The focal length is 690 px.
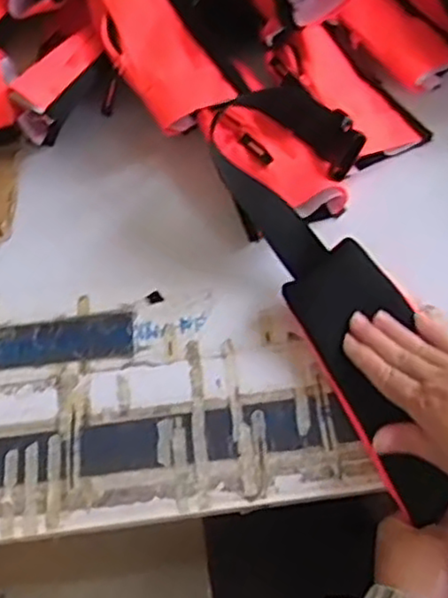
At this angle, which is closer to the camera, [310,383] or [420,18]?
[310,383]

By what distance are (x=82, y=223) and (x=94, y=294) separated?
71 mm

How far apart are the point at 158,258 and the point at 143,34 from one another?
0.676 feet

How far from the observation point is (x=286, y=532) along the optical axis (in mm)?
619

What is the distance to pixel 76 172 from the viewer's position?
659 millimetres

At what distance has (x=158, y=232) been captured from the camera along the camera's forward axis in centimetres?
62.6

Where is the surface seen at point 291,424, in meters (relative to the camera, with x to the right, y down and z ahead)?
(0.052, 0.095, 0.543)

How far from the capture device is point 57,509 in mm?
537

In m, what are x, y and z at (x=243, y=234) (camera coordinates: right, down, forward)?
(0.017, -0.057, 0.599)

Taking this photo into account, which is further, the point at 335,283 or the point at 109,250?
the point at 109,250

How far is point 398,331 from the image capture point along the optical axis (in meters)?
0.53

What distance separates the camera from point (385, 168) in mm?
620

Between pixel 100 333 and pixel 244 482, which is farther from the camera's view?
pixel 100 333

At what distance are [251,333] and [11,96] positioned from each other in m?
0.31

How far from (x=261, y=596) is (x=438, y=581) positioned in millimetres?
188

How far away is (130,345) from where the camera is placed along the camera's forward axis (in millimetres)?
585

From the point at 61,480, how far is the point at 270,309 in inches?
8.29

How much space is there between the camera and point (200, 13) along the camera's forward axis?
0.71 m

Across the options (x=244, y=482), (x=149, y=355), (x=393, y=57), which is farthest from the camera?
(x=393, y=57)

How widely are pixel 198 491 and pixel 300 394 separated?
0.11 metres

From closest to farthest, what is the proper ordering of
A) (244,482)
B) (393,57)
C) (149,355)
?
1. (244,482)
2. (149,355)
3. (393,57)

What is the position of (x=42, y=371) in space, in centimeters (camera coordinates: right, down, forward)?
(-15.1, 6.0, 58.4)

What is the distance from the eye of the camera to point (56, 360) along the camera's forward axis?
586 millimetres
